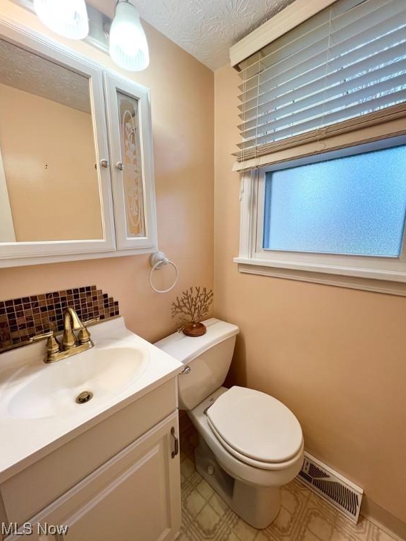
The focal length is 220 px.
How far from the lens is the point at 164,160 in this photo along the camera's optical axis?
1.12 m

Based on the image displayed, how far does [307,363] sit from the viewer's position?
112cm

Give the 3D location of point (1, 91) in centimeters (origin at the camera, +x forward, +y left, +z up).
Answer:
(66, 61, 54)

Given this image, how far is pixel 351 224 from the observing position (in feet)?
3.23

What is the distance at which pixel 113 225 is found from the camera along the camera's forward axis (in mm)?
871

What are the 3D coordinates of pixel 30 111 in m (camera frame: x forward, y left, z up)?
(0.70, 0.56, 0.51)

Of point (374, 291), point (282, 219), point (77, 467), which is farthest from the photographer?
point (282, 219)

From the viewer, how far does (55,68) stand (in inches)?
28.6

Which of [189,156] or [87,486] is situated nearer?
[87,486]

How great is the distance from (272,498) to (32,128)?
1739mm

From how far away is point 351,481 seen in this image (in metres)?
1.04

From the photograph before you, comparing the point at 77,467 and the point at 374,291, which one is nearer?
the point at 77,467

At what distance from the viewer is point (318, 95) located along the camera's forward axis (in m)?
0.92

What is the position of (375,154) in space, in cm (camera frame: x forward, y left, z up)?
(90, -71, 48)

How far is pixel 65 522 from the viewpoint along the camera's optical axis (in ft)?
1.83

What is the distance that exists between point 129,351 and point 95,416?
0.33m

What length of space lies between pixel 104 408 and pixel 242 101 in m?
1.45

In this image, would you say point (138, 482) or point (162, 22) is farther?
point (162, 22)

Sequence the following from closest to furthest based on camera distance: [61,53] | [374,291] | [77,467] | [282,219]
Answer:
[77,467]
[61,53]
[374,291]
[282,219]

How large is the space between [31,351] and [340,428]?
4.55 feet

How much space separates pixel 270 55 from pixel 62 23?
2.82 feet

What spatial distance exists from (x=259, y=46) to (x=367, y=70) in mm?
489

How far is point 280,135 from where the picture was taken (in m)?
1.05
